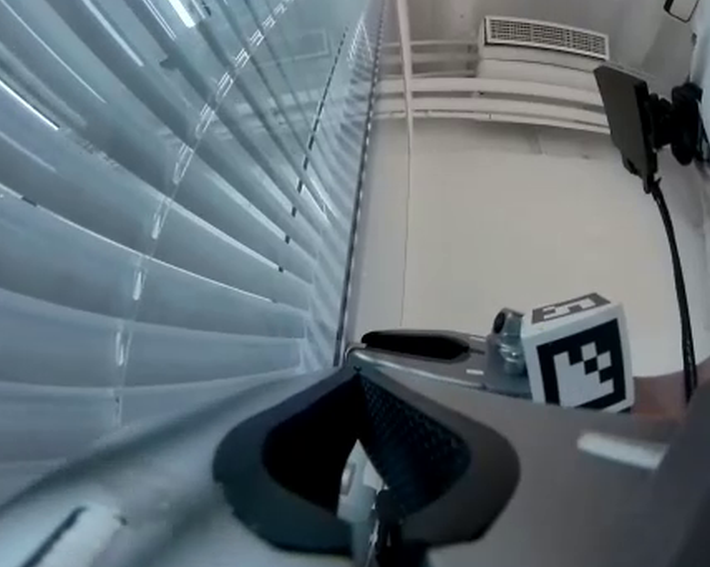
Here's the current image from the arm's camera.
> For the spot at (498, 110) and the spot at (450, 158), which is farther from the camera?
The spot at (450, 158)
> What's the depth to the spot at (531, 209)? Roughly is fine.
1.4 m
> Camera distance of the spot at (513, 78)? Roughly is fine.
1.1 m
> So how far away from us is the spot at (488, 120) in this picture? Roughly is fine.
1.4 m
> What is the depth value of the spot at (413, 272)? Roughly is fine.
1.5 m
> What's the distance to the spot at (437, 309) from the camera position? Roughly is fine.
1.4 m
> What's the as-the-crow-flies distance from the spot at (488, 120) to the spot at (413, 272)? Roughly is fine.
1.2 m
